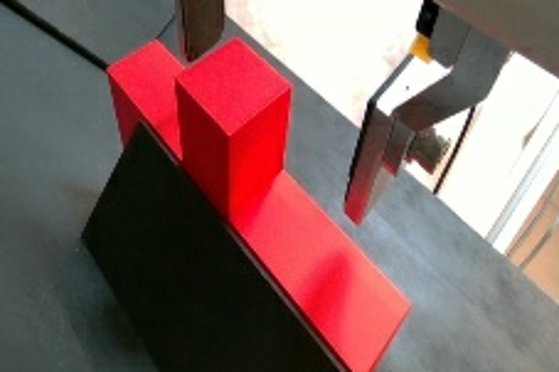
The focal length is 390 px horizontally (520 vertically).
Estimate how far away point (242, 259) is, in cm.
13.6
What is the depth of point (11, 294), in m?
0.121
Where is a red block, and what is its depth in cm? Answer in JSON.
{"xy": [232, 109], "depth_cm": 12.8}
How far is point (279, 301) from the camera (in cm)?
12.8
